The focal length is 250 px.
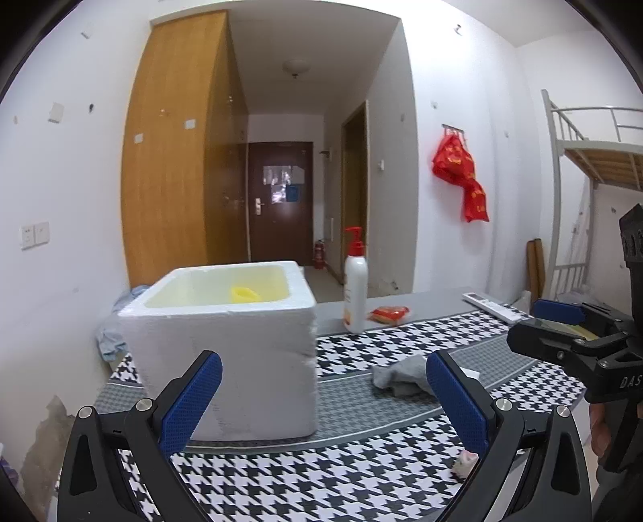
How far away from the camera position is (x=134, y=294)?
1.188m

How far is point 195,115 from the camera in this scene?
1.066 m

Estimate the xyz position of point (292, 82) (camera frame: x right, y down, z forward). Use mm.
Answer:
(-373, -2350, 2261)

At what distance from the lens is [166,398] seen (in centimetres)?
6.7

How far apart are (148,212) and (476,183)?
2.092m

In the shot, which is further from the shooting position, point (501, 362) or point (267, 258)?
point (267, 258)

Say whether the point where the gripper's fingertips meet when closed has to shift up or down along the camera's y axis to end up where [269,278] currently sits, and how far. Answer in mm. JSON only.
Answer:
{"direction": "up", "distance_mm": 36}

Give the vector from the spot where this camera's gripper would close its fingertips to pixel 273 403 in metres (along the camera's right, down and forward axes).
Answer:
(-0.047, 0.083, 0.079)

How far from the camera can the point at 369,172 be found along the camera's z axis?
204.8 cm

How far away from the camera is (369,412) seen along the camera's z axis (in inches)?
10.77

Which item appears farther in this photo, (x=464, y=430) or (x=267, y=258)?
(x=267, y=258)

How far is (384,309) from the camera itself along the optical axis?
0.523 m

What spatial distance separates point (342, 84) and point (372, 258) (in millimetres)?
2183

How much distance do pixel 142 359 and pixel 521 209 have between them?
8.067 feet

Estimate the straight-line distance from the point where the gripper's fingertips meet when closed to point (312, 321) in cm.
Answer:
6.6

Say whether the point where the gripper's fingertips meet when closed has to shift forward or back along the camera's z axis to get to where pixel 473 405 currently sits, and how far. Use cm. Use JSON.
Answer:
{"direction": "back", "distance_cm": 6.4}

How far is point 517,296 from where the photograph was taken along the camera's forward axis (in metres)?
1.838

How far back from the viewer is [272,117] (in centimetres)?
328.2

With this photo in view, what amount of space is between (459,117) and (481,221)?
0.784m

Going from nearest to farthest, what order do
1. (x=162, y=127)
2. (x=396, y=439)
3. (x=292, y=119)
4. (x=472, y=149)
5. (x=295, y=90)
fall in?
(x=396, y=439), (x=162, y=127), (x=472, y=149), (x=295, y=90), (x=292, y=119)

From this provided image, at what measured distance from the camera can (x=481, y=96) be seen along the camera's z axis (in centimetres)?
123.8

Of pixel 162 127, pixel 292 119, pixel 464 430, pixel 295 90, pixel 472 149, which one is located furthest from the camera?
pixel 292 119

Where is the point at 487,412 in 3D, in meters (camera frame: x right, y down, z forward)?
(0.055, 0.045, 0.061)

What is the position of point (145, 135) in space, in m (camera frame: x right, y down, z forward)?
(-1.078, -0.867, 1.016)

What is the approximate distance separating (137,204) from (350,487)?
1630 millimetres

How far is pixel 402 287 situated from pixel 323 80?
98.85 inches

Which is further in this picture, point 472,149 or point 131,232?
point 472,149
